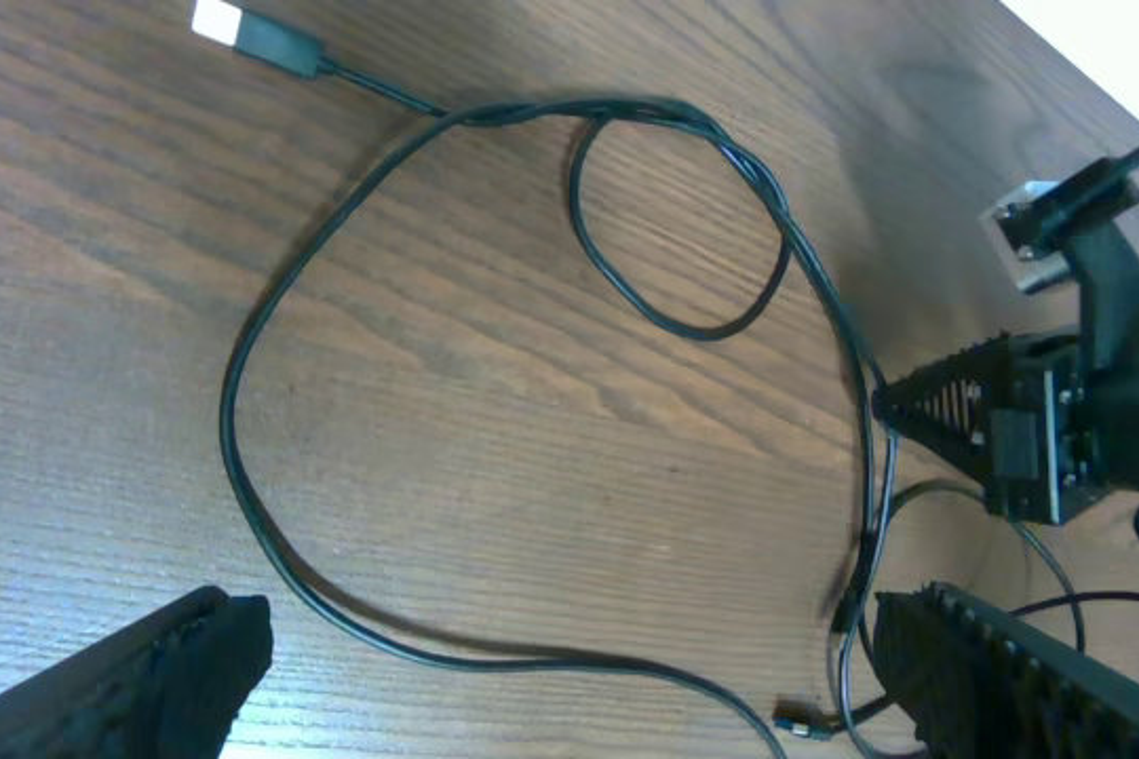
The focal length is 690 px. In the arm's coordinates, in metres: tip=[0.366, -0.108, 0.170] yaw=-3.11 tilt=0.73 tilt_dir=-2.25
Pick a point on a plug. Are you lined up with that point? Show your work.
Plug: pixel (266, 41)
Going straight down, the gripper lands at: (326, 502)
Gap right in the picture ≈ -0.027 m
Gap up in the picture ≈ 0.163 m
Picture right, in the arm's axes = (cos(yaw), sin(yaw)) = (cos(-3.11), sin(-3.11)) = (-1.000, -0.032)
Picture up, in the arm's axes = (-sin(yaw), cos(yaw)) = (0.032, -1.000)
Move = gap right × picture right + gap up × picture up = -0.027 × (-1.000, -0.032) + 0.163 × (0.032, -1.000) = (0.032, -0.162) m
New position = tip + move = (0.366, -0.108) + (0.032, -0.162) = (0.398, -0.270) m
Distance to move = √(0.032² + (-0.162)²) = 0.165 m
Lined up (within 0.02 m)? 0.165 ≥ 0.02, so no
